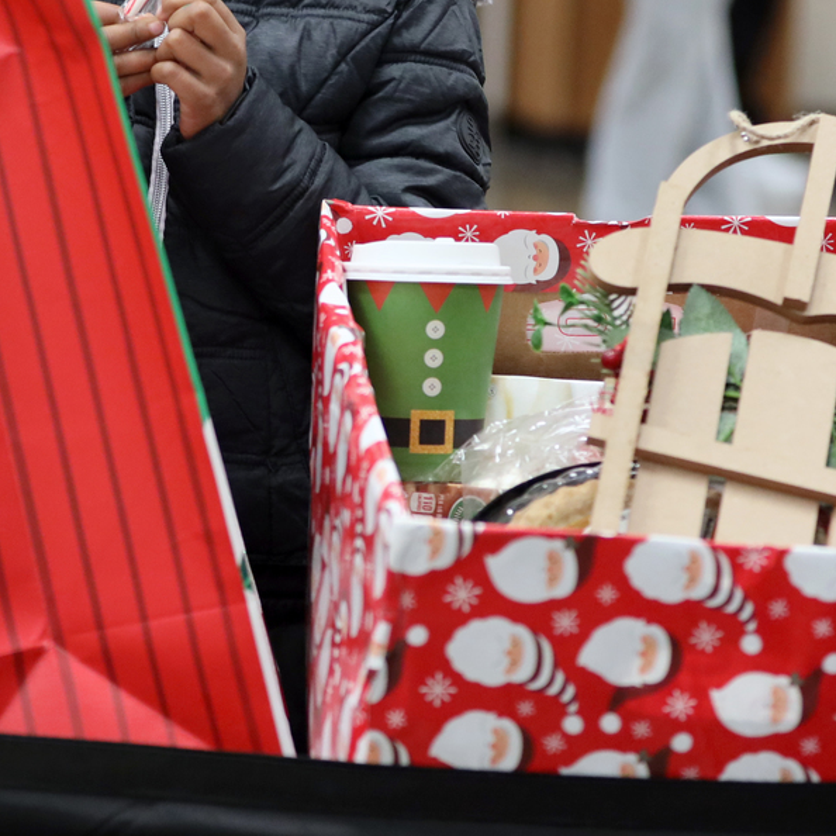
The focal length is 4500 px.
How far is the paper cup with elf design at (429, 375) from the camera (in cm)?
236.3
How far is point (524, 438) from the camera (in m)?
2.384
